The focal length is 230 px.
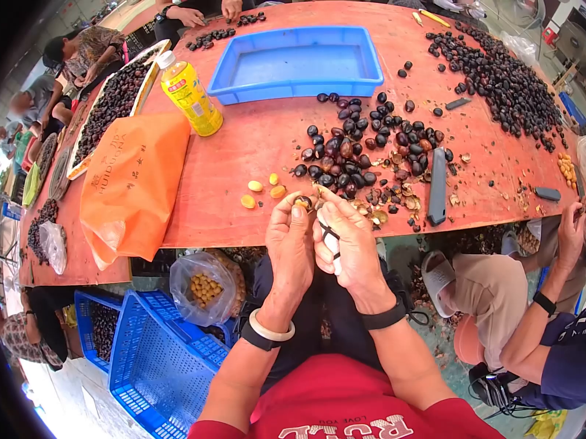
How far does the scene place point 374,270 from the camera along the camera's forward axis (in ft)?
0.807

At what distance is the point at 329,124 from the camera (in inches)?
16.05

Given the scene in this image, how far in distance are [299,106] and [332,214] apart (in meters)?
0.277

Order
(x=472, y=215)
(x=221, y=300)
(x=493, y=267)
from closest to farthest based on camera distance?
(x=493, y=267) → (x=472, y=215) → (x=221, y=300)

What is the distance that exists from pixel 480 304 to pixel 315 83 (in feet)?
1.816

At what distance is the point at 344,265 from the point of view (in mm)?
263

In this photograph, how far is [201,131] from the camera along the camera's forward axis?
16.31 inches

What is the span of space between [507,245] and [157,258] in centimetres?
137.3

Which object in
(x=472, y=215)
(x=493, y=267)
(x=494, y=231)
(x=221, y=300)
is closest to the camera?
(x=493, y=267)

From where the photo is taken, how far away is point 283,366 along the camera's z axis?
33.0cm

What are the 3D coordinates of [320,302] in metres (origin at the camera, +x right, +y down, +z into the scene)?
(0.047, 0.148, 0.383)

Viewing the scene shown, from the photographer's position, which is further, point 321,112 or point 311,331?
point 321,112

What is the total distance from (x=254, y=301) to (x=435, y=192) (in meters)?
0.355

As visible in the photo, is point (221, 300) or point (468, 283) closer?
point (468, 283)

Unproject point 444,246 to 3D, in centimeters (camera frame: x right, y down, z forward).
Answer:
(53.9, 9.9, 67.6)

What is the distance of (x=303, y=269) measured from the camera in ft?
0.925

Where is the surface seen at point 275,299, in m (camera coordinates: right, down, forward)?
(-0.025, 0.103, 0.278)

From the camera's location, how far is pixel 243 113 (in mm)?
441

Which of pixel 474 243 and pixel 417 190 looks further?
pixel 474 243

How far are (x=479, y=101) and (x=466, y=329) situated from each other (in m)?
0.756

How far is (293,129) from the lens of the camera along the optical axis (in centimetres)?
41.4

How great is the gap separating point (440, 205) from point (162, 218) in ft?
1.624

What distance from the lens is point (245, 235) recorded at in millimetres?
376
